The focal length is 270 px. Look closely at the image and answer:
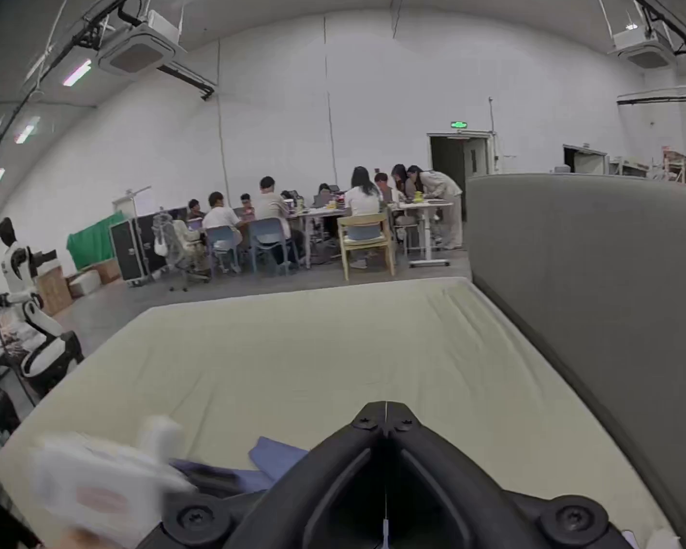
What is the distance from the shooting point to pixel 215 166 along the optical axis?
5807 millimetres

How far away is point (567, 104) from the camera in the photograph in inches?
181.80

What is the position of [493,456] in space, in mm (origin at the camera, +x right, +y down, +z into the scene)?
(271, 341, 383)

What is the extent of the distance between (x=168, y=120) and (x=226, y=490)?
25.994ft

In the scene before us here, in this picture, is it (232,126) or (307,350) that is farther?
(232,126)

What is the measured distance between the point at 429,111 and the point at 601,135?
5269mm

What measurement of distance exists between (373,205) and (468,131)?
4231 mm

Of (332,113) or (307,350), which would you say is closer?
(307,350)

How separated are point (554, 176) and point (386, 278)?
247.2cm

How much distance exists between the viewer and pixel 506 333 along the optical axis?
0.76 m

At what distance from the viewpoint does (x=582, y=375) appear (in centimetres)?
42.9

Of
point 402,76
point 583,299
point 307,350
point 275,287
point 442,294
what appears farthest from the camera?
point 402,76

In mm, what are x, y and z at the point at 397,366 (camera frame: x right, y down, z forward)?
(146, 254, 716)

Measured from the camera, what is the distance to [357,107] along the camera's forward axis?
5.27 meters

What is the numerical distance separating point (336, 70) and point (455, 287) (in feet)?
19.66

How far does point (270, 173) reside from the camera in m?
5.80

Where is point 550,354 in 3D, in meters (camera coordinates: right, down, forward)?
(0.553, 0.213, 0.574)

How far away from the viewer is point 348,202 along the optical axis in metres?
2.88

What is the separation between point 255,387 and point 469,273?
8.708 ft

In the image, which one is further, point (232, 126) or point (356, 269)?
point (232, 126)

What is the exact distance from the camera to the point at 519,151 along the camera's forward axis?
521.4cm

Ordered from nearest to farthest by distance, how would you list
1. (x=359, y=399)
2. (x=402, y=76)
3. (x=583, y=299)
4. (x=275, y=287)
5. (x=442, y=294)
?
(x=583, y=299) < (x=359, y=399) < (x=442, y=294) < (x=275, y=287) < (x=402, y=76)

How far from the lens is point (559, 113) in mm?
4746
